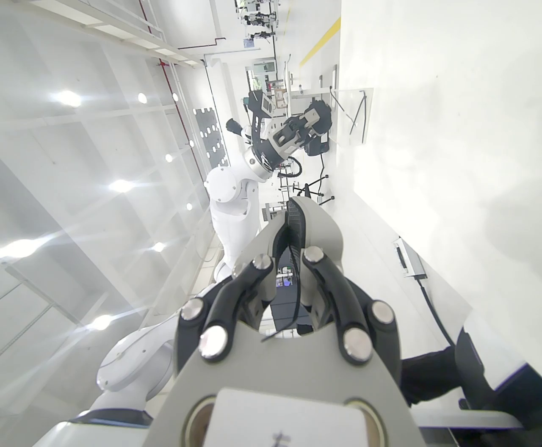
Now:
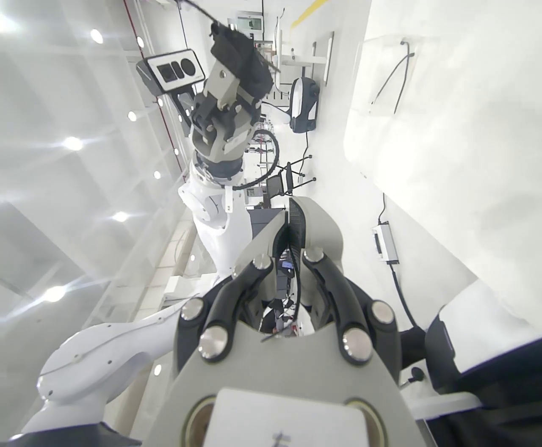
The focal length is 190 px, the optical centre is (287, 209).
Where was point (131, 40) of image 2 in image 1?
[168, 96]
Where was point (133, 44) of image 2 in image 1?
[169, 100]
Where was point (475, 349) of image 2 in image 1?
[502, 361]
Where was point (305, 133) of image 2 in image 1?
[320, 155]
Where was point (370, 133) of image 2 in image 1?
[352, 155]
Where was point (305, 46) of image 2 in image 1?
[312, 80]
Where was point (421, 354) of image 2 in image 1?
[456, 375]
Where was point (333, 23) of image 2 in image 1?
[335, 58]
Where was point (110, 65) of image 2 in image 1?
[152, 119]
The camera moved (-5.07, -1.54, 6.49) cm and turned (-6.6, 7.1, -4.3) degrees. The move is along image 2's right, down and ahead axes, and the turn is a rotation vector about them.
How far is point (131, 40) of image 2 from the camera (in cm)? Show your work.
Same point in image 1: (168, 96)
Lens distortion: small
With the camera's turn undone = (168, 96) rotated by (6.6, -7.1, 4.3) degrees = (131, 39)
Parallax in y = 39 - 40 = -1 px, too small to triangulate
Estimated depth ≈ 508.6 cm
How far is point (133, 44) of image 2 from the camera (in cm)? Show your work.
Same point in image 1: (169, 100)
Lens distortion: small
With the camera's turn undone = (169, 100) rotated by (6.6, -7.1, 4.3) degrees = (132, 45)
Parallax in x = 132 - 133 = -1 px, too small to triangulate
Estimated depth ≈ 513.0 cm
